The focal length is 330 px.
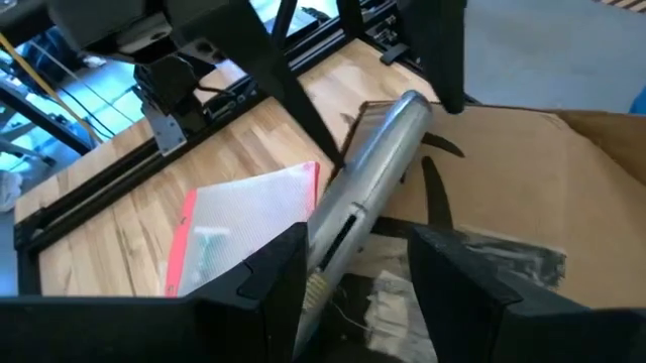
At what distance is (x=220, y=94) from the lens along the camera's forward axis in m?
0.65

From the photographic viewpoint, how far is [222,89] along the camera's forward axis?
64.8 centimetres

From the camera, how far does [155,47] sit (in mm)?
136

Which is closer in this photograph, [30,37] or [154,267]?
[154,267]

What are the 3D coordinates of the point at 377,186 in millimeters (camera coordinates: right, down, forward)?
(20, 1, 130)

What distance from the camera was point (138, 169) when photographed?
61.0 centimetres

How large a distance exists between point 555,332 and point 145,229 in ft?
2.00

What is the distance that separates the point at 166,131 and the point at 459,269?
671mm

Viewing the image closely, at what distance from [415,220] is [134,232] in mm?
552

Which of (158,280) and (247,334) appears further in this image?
(158,280)

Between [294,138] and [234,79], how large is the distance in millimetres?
235

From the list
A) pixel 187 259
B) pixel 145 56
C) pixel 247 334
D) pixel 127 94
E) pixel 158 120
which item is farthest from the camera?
pixel 127 94

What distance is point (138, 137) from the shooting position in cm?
68.0

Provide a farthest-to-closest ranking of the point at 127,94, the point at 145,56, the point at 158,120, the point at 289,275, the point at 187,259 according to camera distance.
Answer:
1. the point at 127,94
2. the point at 158,120
3. the point at 187,259
4. the point at 145,56
5. the point at 289,275

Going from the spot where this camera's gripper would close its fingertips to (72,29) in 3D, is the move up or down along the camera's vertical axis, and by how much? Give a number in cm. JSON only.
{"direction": "up", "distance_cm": 6.9}

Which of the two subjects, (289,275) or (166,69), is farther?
(166,69)

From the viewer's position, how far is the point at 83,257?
0.55 meters

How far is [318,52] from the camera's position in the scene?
649mm

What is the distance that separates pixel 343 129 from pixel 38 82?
77.5 centimetres

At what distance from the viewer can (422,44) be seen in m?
0.14

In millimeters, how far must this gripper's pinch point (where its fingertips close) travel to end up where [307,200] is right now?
359

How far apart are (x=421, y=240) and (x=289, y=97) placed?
0.08 m

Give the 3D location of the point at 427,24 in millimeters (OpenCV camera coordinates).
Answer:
(41, -65, 132)

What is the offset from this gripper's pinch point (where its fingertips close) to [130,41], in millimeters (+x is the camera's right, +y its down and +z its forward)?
(-83, -73, 11)

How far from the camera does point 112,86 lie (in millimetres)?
2422

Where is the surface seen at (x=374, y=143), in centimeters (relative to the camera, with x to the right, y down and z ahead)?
(2.1, -1.8, 14.1)

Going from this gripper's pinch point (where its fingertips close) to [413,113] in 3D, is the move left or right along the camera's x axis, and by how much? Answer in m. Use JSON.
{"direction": "right", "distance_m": 0.029}
